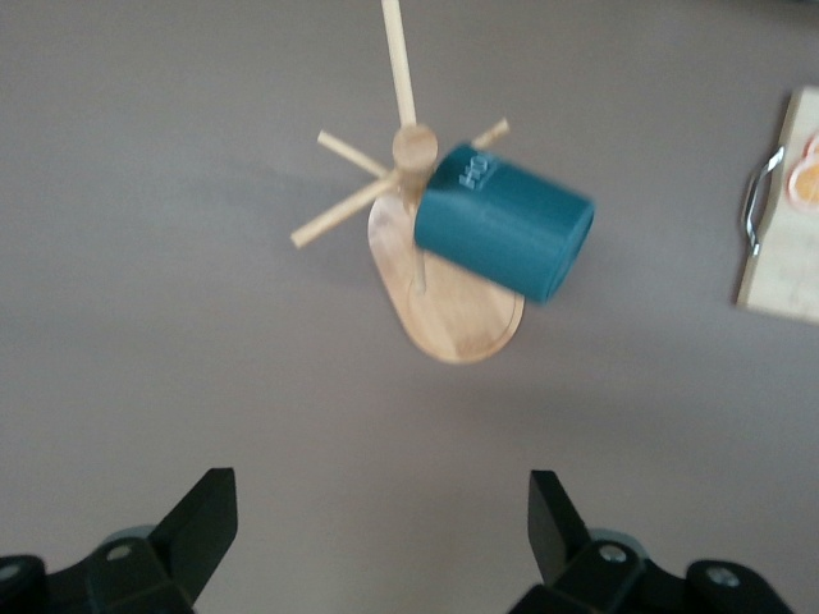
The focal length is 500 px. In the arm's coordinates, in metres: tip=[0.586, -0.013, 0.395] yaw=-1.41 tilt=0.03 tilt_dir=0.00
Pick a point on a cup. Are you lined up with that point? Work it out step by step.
Cup: pixel (507, 239)
Where the gripper would land: (403, 346)
Gap right in the image ≈ 0.069 m
Gap up in the image ≈ 0.097 m
Image right, in the arm's axes = (cos(yaw), sin(yaw)) = (cos(-1.41), sin(-1.41)) = (0.160, -0.987)
Image up, in the arm's axes = (-sin(yaw), cos(yaw)) = (0.987, 0.160)
Move = gap right × image right + gap up × image up = 0.069 × (0.160, -0.987) + 0.097 × (0.987, 0.160) = (0.107, -0.053) m
New position = tip + move = (0.586, -0.013) + (0.107, -0.053) = (0.693, -0.066) m
Length of the move = √(0.107² + (-0.053)²) = 0.119 m
Lined up (within 0.02 m)? 0.119 ≥ 0.02, so no
